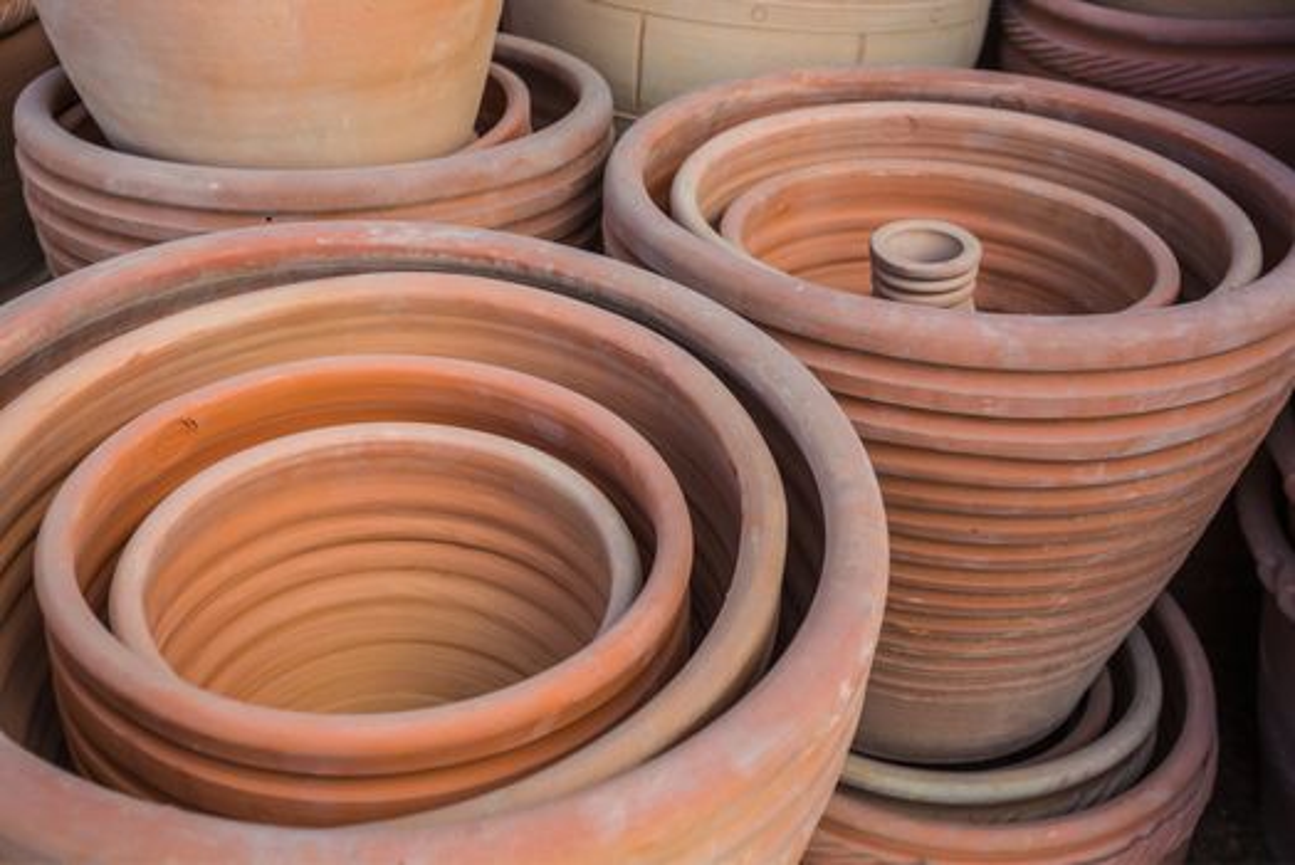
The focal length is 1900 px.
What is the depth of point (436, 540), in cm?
118.9
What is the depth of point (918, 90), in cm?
160.7
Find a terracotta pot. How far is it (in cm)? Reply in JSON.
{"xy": [208, 201], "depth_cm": 132.8}
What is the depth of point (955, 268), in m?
1.34
